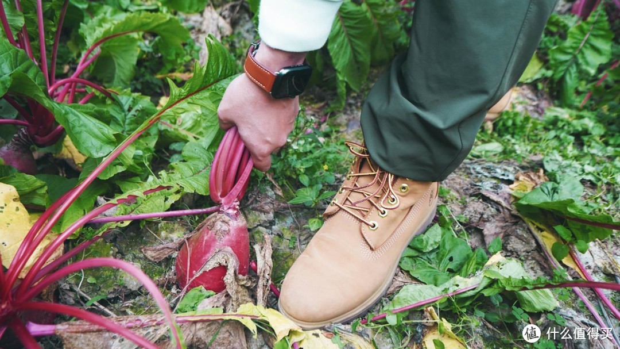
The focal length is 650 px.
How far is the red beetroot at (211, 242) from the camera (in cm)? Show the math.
Opposite edges: (217, 212), (217, 292)
Actual size ≈ 8.8 cm
Size in the image = 292 - 212 = 80 px
Distance = focal length * actual size / size in the image = 650 * 8.8 / 80 = 71.5 cm
